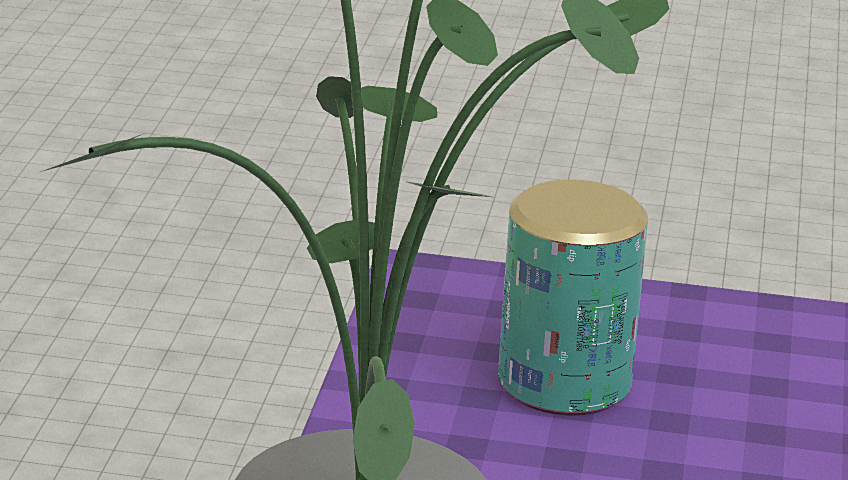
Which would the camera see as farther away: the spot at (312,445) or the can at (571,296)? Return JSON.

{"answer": "can at (571,296)"}

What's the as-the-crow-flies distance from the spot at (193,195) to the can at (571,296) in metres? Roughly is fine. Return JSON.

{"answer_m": 2.3}

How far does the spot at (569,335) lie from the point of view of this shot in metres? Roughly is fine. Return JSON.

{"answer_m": 1.3}

